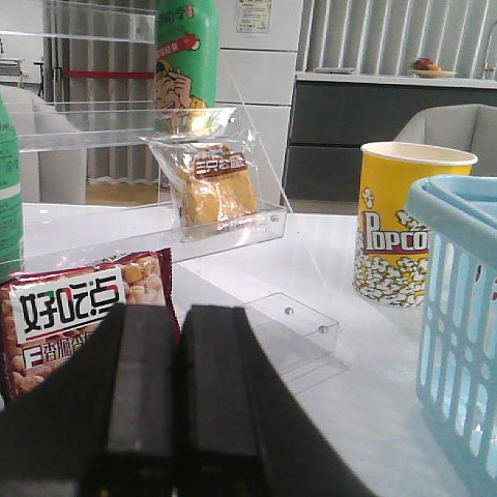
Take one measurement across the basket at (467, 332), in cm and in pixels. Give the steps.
Actual size ~ 21.9 cm
Opposite edges: (458, 175), (458, 472)
Apparent size = 472 - 175 = 297 px
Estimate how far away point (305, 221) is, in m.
0.91
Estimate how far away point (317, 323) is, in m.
0.56
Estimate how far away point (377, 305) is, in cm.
60.2
